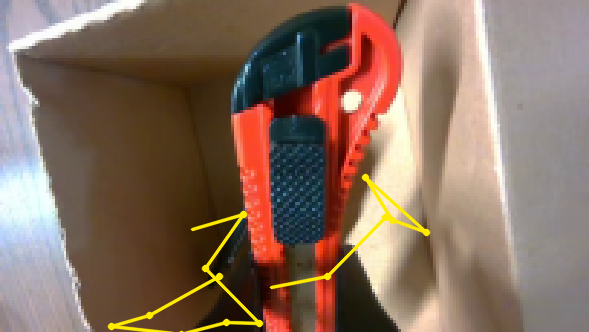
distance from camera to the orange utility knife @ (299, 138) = 6.7 cm.
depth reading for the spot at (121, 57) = 12.0 cm.
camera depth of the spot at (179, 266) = 15.9 cm.
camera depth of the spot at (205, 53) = 13.7 cm.
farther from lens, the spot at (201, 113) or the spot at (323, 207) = The spot at (201, 113).
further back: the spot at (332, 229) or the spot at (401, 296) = The spot at (401, 296).
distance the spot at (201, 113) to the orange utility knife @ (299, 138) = 14.3 cm.
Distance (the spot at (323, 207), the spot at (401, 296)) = 14.2 cm.
